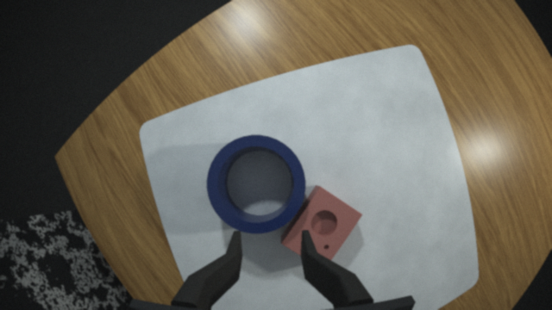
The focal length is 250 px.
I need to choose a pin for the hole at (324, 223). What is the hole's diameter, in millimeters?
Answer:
29
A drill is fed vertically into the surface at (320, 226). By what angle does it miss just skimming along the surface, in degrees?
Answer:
90
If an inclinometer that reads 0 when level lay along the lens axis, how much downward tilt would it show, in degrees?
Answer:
85
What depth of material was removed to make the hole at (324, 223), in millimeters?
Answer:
9
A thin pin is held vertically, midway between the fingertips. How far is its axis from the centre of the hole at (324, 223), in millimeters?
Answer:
54
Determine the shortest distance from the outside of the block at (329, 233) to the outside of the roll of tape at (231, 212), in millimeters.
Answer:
7
